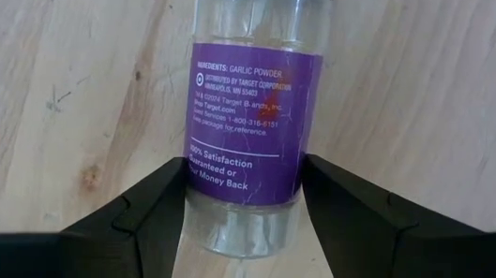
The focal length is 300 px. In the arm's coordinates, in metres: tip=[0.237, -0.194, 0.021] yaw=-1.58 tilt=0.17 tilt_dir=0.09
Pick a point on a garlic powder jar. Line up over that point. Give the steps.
Garlic powder jar: pixel (257, 95)
Going straight down, the gripper lands at: (241, 165)
Error right in the picture ≈ 0.004 m
Error up in the picture ≈ 0.027 m
Picture right, in the arm's axes = (cos(yaw), sin(yaw)) = (cos(-1.58), sin(-1.58)) = (-0.009, -1.000)
Picture up, in the arm's axes = (-sin(yaw), cos(yaw)) = (1.000, -0.009)
Move = error right × picture right + error up × picture up = 0.004 × (-0.009, -1.000) + 0.027 × (1.000, -0.009) = (0.027, -0.004) m
Target = tip + move = (0.237, -0.194) + (0.027, -0.004) = (0.264, -0.198) m
Distance to move = √(0.027² + (-0.004)²) = 0.027 m
Already lined up (within 0.02 m)? 0.027 ≥ 0.02, so no
